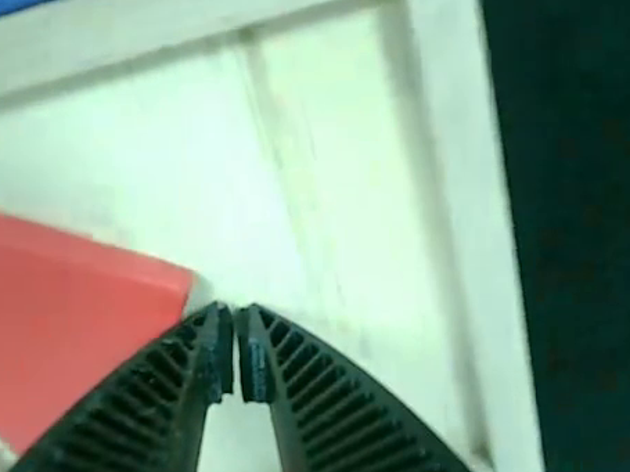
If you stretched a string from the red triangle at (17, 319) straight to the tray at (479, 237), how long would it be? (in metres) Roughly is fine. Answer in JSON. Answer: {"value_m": 0.09}
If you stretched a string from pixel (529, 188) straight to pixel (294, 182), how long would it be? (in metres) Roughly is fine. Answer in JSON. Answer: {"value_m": 0.04}
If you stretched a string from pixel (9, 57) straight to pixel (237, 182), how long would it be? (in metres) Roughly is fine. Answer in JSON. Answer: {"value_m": 0.04}
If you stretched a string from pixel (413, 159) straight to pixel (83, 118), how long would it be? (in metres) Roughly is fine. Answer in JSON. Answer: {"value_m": 0.06}
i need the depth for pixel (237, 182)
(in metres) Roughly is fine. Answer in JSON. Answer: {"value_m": 0.11}
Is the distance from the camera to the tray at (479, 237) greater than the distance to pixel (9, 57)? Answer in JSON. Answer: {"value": true}
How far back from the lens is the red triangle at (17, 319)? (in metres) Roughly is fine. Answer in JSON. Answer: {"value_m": 0.11}
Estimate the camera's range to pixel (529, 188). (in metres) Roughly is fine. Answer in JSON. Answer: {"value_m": 0.12}
